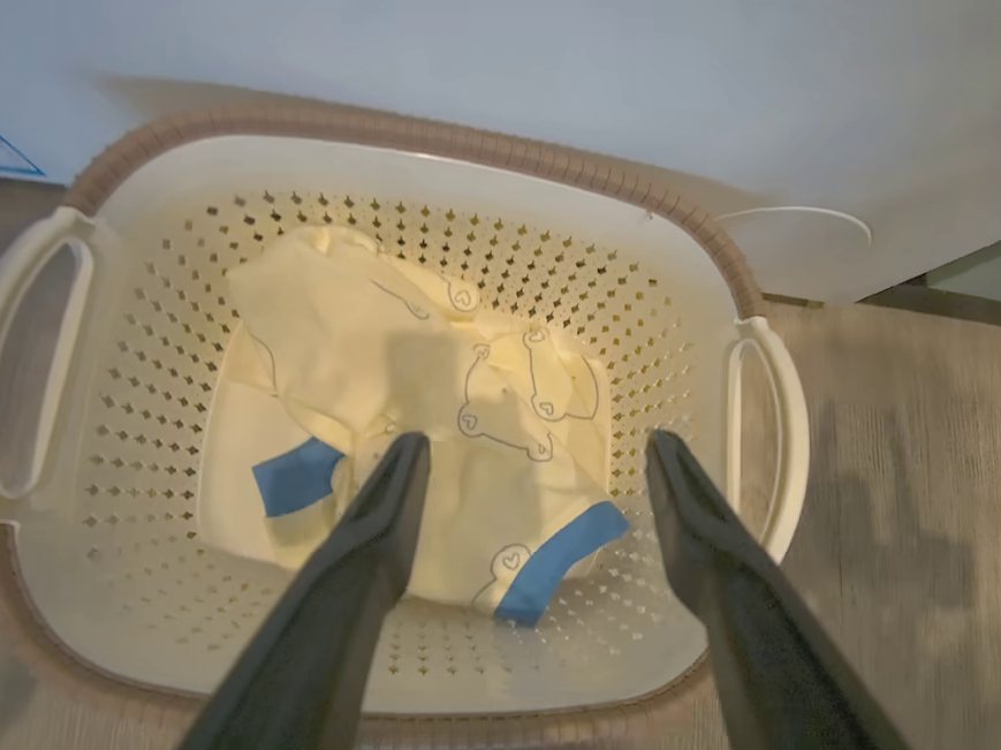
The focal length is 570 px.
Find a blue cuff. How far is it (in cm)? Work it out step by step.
Location: (555, 562)
Opposite edges: (505, 618), (614, 506)
Span in pixels = √((614 − 505)² + (618 − 506)²) = 156 px
Physical span ≈ 8.3 cm
Distance = focal length × physical span / span in pixels = 570 × 8.3 / 156 = 30.3 cm
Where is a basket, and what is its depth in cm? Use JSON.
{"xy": [406, 135], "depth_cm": 23.9}
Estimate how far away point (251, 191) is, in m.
0.264
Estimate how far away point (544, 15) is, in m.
0.176
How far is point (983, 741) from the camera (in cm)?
39.4
